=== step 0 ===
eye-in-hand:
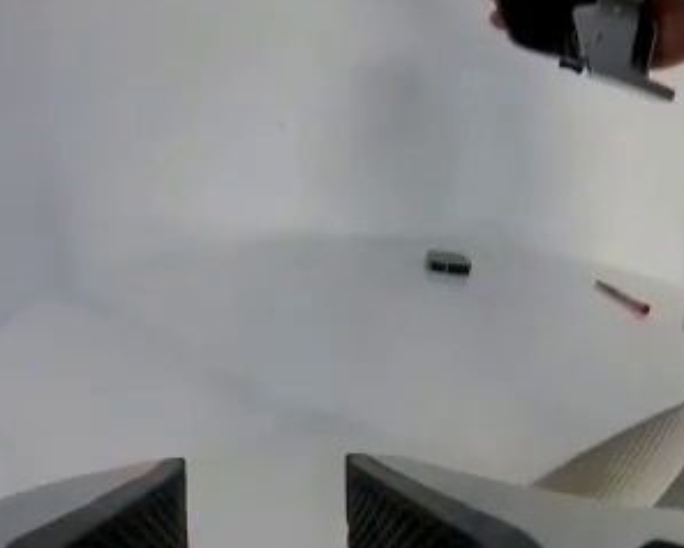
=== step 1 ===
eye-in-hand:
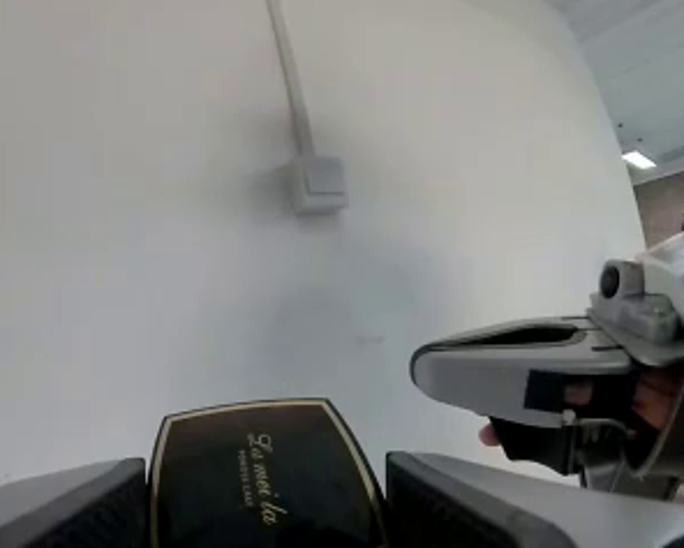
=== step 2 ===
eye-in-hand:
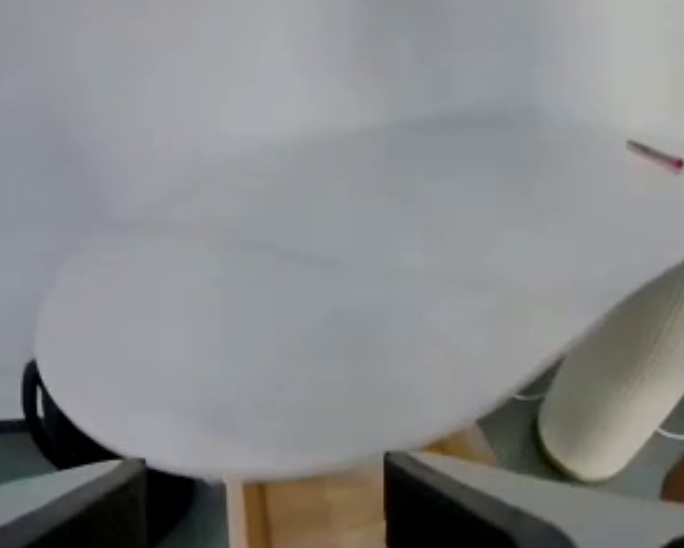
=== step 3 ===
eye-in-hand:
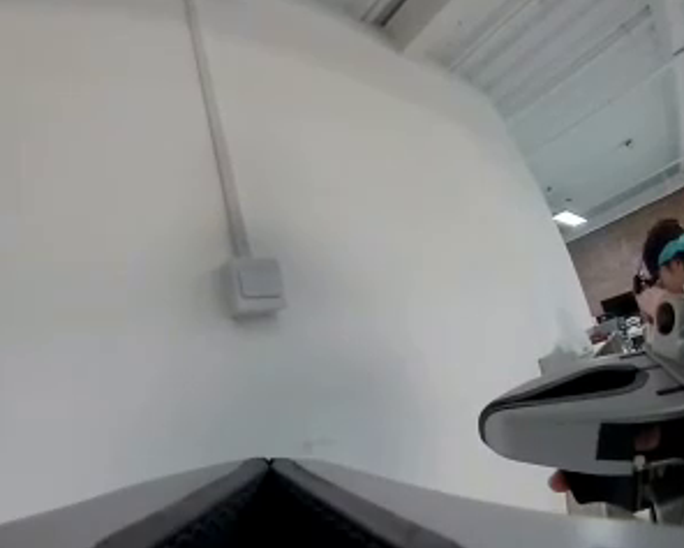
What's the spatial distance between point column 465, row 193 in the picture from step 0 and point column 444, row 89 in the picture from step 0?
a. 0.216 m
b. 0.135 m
a
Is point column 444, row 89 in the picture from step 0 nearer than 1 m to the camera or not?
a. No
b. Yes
b
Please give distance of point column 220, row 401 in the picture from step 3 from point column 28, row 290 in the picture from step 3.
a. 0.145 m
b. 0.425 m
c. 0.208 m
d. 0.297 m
d
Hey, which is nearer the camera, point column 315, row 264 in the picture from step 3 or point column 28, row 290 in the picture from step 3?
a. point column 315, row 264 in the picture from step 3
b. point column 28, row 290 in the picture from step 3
b
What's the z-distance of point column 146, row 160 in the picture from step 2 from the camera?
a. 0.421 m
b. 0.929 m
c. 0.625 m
c
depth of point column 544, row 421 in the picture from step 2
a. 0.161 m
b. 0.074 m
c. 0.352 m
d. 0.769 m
d
